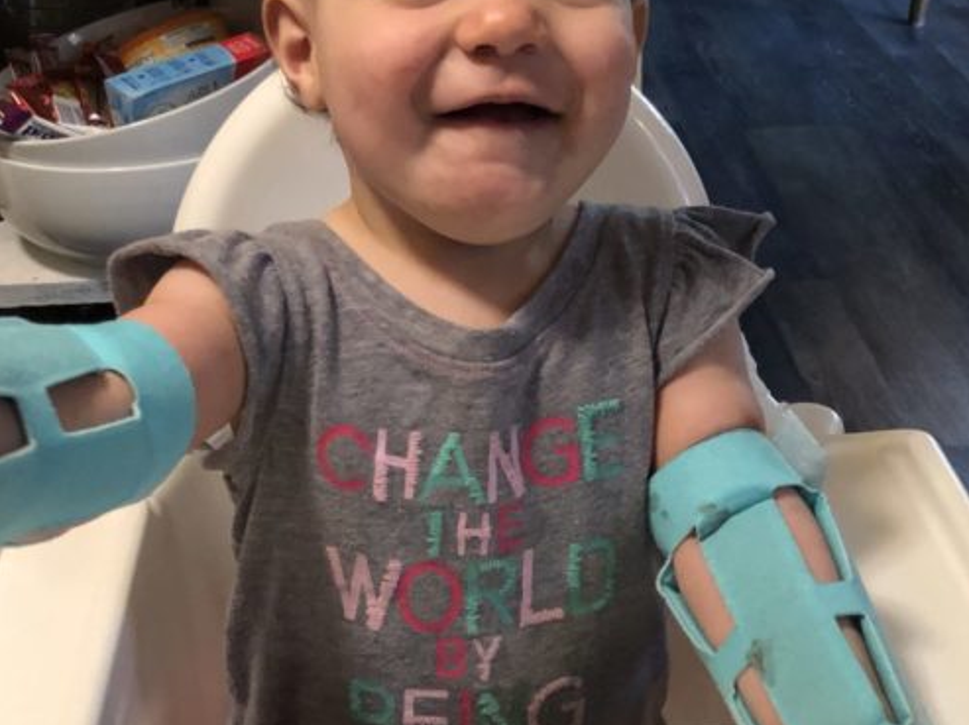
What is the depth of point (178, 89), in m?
1.235
